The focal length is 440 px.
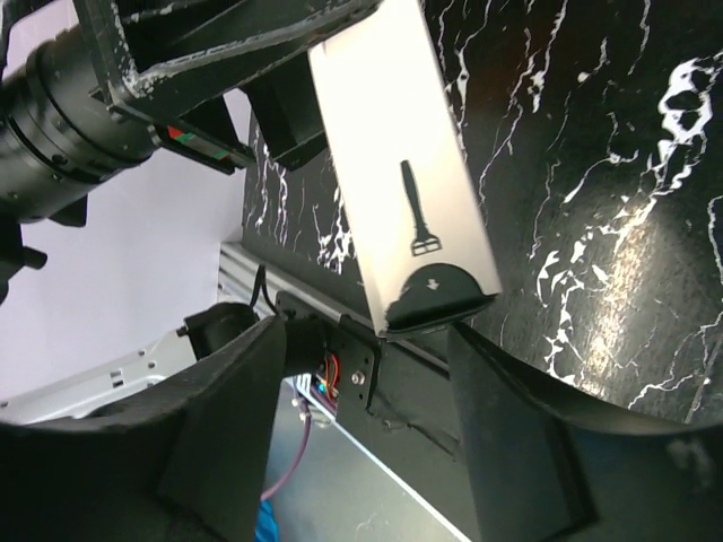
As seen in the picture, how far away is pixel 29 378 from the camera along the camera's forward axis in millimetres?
611

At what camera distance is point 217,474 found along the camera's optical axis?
8.7 cm

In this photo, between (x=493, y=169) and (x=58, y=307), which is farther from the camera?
(x=58, y=307)

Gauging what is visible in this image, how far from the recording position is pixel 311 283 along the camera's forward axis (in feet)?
1.764

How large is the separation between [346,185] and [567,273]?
217 millimetres

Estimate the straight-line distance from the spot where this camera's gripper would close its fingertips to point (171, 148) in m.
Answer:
0.101

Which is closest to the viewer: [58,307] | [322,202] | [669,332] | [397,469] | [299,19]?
[299,19]

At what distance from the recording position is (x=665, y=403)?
0.831 ft

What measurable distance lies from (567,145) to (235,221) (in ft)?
1.824

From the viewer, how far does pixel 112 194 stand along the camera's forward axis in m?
0.610

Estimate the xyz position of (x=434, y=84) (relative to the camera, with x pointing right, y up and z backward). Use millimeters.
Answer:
(19, 54, -125)

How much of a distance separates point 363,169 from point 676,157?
8.32 inches

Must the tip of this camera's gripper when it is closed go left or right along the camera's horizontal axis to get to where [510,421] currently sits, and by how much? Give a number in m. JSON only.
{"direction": "right", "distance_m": 0.029}

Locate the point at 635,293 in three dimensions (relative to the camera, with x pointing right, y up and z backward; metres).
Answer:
(0.161, -0.010, -0.263)

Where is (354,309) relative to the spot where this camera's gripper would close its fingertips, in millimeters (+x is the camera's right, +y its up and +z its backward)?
(-11, -17, -328)

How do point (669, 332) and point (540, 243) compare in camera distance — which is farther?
point (540, 243)

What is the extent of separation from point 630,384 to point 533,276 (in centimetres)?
9.1

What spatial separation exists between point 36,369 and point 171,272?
0.222 metres

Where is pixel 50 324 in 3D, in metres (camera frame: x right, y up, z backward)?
(-0.440, -0.068, -0.609)

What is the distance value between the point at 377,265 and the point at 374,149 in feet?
0.112

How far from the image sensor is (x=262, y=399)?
0.397 feet

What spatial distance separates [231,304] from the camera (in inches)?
17.29

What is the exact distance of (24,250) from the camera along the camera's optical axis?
21.9 centimetres

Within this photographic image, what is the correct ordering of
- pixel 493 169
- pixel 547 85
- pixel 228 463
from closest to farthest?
pixel 228 463 < pixel 547 85 < pixel 493 169

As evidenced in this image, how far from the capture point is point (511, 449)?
0.267ft

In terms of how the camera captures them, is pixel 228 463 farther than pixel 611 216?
No

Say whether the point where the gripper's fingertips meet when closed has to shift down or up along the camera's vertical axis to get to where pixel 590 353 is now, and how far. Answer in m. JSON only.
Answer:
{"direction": "down", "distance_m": 0.031}
